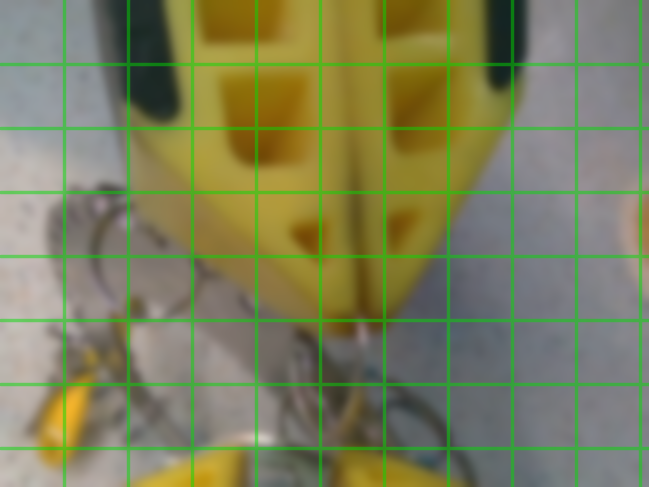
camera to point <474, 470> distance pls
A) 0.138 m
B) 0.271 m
B
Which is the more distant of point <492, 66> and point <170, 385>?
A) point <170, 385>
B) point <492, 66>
A
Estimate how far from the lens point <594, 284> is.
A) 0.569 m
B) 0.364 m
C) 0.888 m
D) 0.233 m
B
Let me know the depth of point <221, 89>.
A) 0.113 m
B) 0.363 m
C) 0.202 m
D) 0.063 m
D
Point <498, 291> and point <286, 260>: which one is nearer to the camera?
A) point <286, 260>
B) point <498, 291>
A
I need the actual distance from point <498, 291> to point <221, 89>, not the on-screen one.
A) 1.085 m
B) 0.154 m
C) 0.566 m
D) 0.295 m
D
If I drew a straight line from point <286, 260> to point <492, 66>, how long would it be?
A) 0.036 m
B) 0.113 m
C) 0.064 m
A
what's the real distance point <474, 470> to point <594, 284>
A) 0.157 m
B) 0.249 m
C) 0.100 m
A
